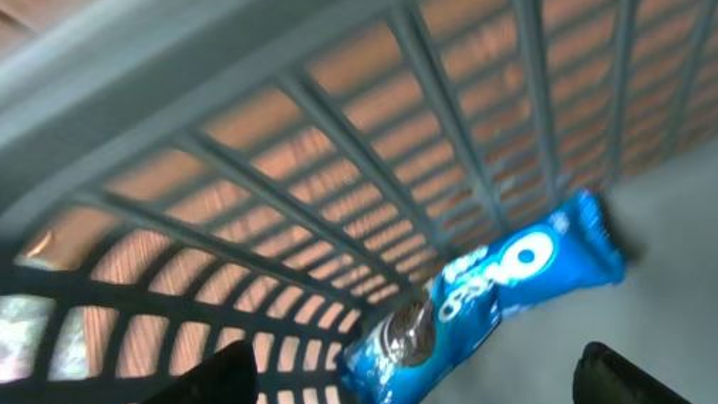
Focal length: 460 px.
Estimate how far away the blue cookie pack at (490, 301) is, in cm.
28.2
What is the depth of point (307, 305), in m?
0.26
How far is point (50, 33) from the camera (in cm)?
10.9
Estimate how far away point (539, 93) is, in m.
0.18
